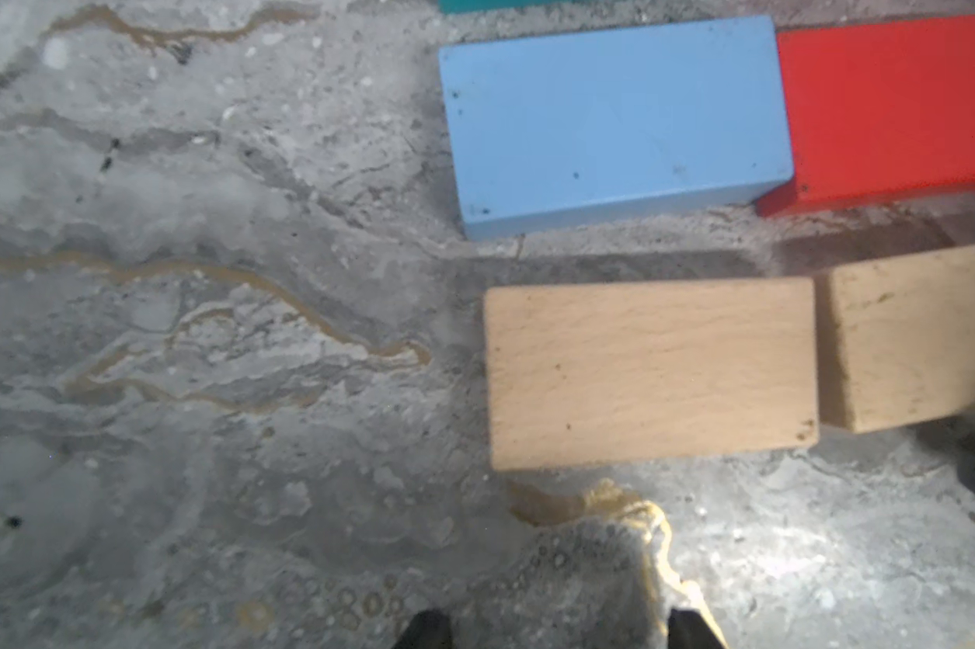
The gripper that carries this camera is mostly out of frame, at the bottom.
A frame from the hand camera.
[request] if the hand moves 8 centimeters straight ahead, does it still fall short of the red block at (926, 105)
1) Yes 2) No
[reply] 2) No
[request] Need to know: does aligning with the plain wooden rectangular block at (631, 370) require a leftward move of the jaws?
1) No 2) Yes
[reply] 1) No
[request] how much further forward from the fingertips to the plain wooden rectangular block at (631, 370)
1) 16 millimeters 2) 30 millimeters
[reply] 1) 16 millimeters
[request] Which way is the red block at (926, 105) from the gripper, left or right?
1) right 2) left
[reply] 1) right
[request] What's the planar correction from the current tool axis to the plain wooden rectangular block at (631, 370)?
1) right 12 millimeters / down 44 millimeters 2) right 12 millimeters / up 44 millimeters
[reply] 2) right 12 millimeters / up 44 millimeters
